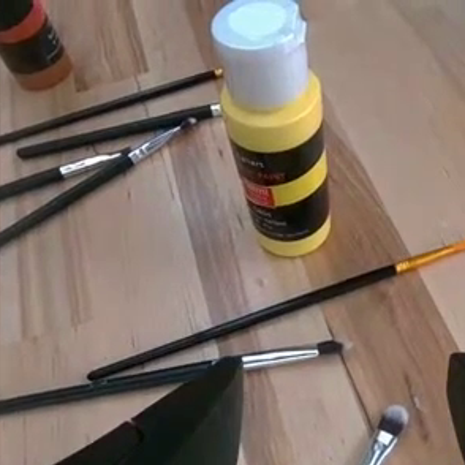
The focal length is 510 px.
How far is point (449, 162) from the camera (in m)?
0.244
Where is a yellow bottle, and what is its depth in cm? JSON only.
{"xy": [272, 100], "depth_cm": 15.5}
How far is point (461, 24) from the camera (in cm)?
29.7
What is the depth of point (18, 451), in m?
0.189
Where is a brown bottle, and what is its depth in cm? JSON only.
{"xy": [27, 49], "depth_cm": 27.8}
